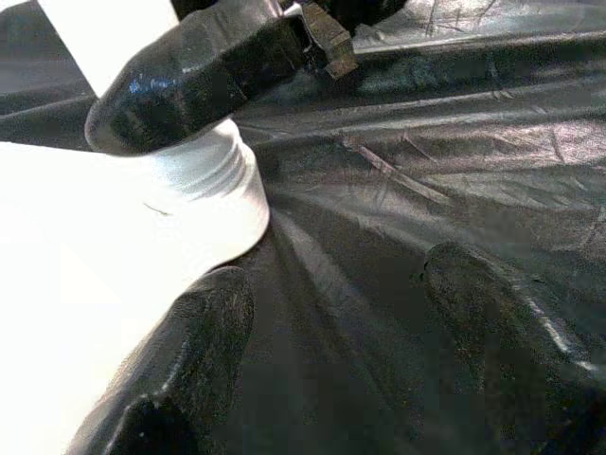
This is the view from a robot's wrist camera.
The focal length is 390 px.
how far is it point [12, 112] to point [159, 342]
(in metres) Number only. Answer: 0.266
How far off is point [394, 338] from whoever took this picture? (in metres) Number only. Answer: 0.136
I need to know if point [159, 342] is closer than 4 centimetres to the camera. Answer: No
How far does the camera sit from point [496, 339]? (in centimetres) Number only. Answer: 7.1
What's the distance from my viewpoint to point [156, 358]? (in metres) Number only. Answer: 0.061
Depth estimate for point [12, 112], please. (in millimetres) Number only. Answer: 247
